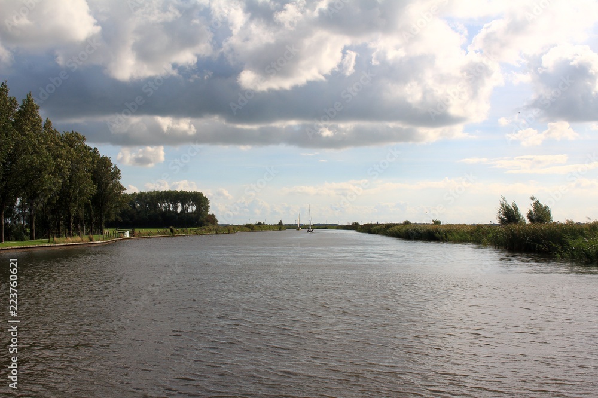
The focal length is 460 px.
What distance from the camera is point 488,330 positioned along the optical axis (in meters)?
12.0

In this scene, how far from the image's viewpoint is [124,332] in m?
11.9

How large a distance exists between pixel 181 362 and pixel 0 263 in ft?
84.8

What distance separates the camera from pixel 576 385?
26.7 feet

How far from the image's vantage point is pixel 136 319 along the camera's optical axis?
44.1 feet

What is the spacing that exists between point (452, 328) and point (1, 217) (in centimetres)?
4678

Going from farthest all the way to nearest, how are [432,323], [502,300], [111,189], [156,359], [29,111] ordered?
[111,189]
[29,111]
[502,300]
[432,323]
[156,359]

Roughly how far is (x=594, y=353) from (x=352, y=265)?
68.9 ft

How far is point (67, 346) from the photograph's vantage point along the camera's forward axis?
10469 millimetres

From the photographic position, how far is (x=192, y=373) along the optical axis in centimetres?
876

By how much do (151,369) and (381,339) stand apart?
5346mm

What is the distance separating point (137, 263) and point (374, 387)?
27394mm

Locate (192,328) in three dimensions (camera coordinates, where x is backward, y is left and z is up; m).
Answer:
(-12.23, 2.83, -3.45)

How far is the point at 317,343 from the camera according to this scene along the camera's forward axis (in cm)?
1074

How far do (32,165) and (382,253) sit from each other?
34.5 m

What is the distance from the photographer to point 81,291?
60.5ft

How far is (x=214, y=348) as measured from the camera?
10.4 metres

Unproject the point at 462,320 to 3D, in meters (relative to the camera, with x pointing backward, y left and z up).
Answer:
(-13.37, -4.74, -3.51)

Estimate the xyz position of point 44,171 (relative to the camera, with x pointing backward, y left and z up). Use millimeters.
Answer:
(-45562, 25136, 2688)

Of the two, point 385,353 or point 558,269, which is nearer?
point 385,353

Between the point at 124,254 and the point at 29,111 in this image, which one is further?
the point at 29,111

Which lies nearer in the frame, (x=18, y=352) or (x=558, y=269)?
(x=18, y=352)

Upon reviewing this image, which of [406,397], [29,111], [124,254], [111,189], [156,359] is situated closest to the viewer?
[406,397]
